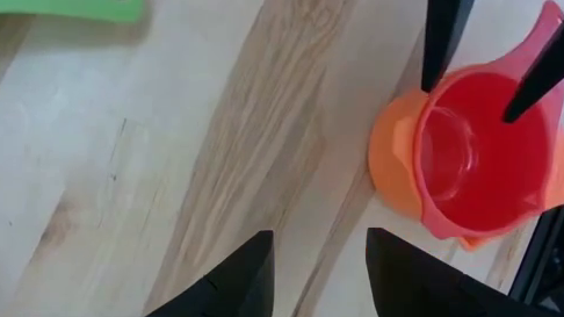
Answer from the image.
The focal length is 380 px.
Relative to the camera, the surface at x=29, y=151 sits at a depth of 0.167 metres.
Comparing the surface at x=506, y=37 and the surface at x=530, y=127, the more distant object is the surface at x=506, y=37.
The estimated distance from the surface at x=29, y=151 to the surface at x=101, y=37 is 0.061 metres.
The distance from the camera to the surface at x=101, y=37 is 0.177 metres.
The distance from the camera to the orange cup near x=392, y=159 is 0.185 metres.
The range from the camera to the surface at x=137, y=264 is 0.182 metres.
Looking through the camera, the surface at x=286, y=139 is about 0.207 metres away.
